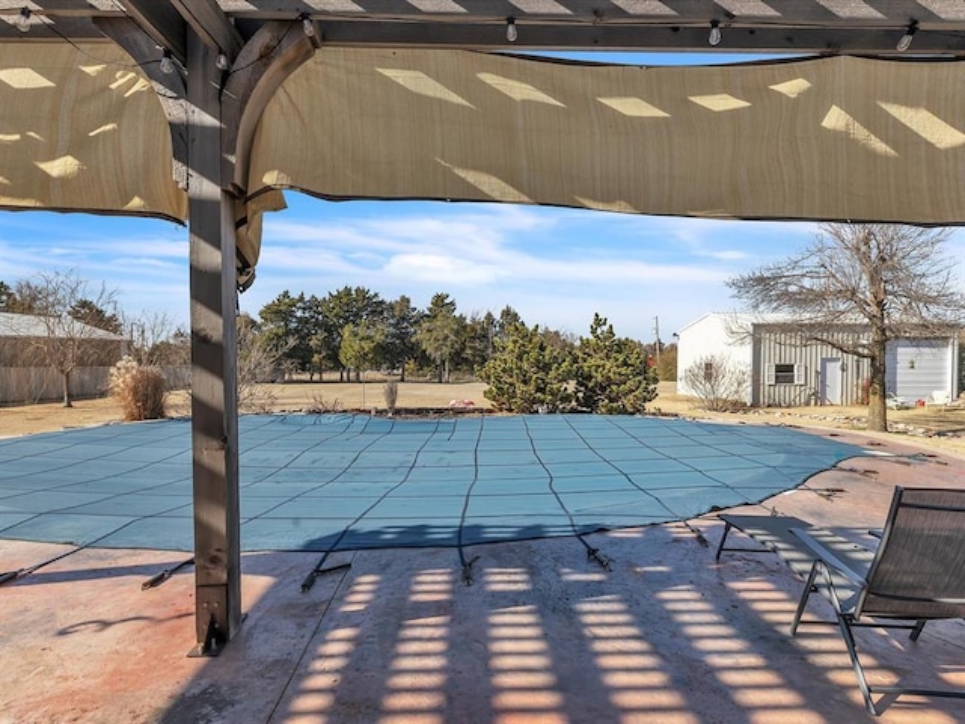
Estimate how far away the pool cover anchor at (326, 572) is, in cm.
311.7
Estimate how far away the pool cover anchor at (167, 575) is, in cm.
306.1
